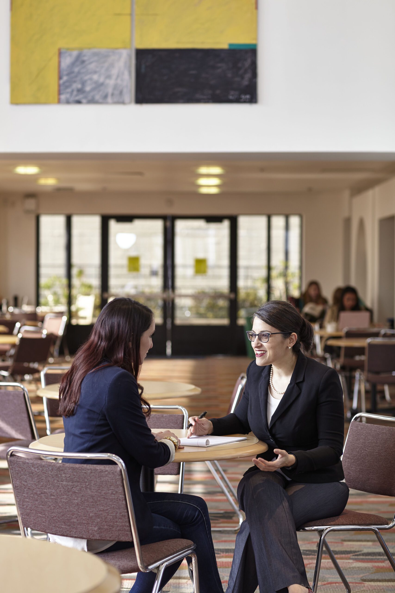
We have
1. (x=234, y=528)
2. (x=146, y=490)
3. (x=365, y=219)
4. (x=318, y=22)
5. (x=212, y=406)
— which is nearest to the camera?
(x=146, y=490)

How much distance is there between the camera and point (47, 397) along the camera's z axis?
3.99 meters

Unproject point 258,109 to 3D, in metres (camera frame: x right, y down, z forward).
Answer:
(0.62, -1.89, 6.86)

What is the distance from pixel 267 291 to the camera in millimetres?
14305

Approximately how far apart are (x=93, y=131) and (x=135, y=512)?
17.7ft

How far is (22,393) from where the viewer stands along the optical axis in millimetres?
3717

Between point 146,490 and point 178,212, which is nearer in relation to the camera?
point 146,490

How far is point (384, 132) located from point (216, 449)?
5.19m

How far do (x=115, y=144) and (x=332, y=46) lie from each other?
2.40m

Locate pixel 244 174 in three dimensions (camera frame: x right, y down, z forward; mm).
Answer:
(777, -2013, 11125)

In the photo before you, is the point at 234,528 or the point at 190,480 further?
the point at 190,480

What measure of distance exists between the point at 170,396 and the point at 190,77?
3.98m

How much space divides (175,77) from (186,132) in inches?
22.1

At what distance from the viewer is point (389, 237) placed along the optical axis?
11391 mm

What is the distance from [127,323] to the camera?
2.37 metres

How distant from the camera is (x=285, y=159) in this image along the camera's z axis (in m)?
7.34

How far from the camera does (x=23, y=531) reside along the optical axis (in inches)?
88.7

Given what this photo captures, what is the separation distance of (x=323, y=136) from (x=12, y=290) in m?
9.08

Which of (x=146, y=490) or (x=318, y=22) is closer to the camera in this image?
(x=146, y=490)

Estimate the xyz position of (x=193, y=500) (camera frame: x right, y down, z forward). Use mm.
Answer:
(-16, 778, 2574)

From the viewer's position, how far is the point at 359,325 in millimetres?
9570

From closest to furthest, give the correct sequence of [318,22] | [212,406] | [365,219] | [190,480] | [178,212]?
[190,480] → [318,22] → [212,406] → [365,219] → [178,212]

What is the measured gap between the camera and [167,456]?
2.35 meters
